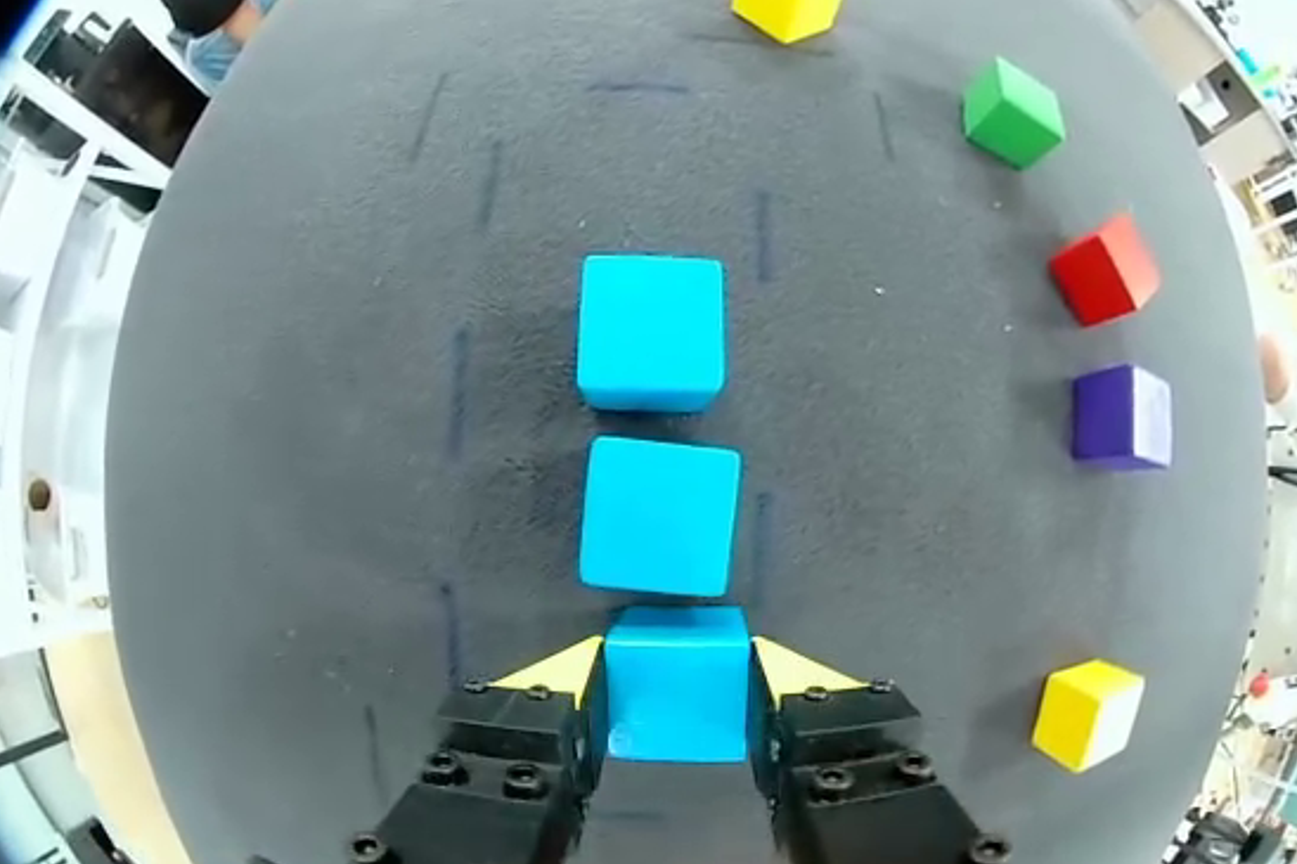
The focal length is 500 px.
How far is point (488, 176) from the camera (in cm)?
13.1
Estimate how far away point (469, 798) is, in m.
0.054
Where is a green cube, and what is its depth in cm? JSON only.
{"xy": [1014, 119], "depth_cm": 11.7}
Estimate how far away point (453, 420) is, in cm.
12.6
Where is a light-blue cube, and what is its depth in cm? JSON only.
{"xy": [649, 308], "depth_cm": 10.0}
